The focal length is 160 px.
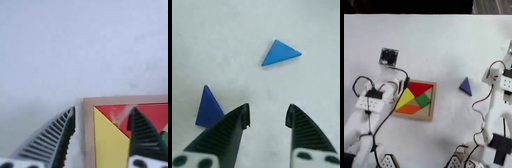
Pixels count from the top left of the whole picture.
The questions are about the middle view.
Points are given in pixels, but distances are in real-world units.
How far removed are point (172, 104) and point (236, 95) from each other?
82mm

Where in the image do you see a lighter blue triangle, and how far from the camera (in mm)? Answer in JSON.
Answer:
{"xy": [281, 53], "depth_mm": 178}

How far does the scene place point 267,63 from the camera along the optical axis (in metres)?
0.18

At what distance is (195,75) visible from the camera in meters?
0.20

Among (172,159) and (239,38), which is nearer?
(172,159)

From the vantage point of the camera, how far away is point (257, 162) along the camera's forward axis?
0.19 m

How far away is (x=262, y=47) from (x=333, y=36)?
81 mm

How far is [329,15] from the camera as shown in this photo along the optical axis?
0.578 ft

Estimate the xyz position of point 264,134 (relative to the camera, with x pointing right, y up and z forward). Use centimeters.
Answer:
(1.0, -6.0, 18.7)

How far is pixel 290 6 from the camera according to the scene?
0.596 feet

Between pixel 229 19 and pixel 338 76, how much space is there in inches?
5.62

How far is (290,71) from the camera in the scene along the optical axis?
0.18 meters

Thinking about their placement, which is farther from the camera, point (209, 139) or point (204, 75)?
point (204, 75)

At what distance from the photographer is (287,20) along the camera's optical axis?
182 mm

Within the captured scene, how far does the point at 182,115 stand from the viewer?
19.9 centimetres

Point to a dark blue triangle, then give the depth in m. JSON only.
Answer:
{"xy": [208, 108], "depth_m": 0.187}

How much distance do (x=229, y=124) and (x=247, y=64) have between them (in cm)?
9.8

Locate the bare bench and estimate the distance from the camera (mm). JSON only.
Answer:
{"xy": [325, 81], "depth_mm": 178}

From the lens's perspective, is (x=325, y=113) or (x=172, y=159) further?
(x=325, y=113)

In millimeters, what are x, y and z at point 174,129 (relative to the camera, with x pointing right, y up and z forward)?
(-101, -57, 200)
